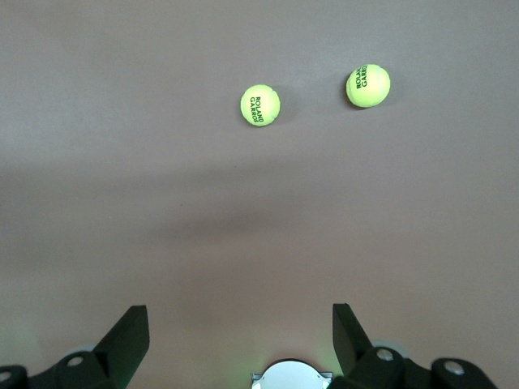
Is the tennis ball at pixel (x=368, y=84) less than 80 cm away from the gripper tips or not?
Yes
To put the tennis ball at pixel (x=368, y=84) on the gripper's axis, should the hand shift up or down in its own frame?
Up
